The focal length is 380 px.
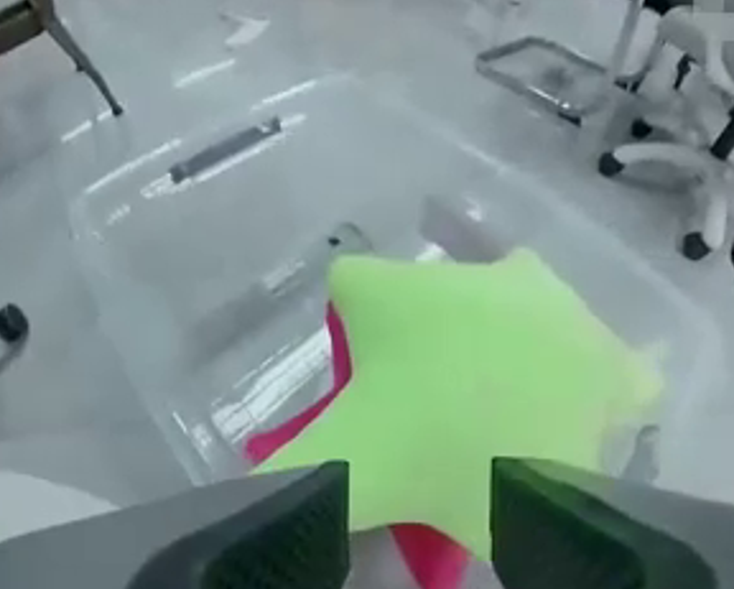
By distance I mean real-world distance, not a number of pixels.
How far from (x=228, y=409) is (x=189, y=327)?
16.4cm

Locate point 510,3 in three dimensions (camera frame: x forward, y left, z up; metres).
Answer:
(1.620, -0.719, 1.537)

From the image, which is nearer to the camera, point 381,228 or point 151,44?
point 381,228

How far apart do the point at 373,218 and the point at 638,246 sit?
0.592m

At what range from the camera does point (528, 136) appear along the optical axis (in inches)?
36.79

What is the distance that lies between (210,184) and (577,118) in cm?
104.3

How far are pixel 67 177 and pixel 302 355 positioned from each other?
848 millimetres

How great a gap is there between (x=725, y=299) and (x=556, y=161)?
52.9 centimetres

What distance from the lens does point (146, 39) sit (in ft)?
4.487

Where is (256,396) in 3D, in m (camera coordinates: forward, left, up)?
(0.579, 0.170, -0.155)

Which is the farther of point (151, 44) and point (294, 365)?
point (151, 44)

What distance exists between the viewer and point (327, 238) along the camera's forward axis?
73.7 cm

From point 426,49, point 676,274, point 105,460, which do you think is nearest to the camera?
point 105,460

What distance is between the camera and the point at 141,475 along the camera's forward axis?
517 millimetres

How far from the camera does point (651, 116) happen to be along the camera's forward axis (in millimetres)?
927

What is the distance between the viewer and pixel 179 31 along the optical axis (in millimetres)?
1382

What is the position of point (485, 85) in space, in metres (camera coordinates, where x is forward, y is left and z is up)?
(1.082, -0.364, 0.667)

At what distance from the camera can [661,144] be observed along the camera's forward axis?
0.742m

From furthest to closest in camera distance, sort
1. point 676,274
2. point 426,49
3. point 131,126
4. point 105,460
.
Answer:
1. point 426,49
2. point 131,126
3. point 676,274
4. point 105,460

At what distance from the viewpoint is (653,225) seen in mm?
758

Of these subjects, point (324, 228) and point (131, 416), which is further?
point (324, 228)

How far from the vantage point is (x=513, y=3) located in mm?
1634

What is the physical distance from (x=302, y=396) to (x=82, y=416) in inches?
14.64
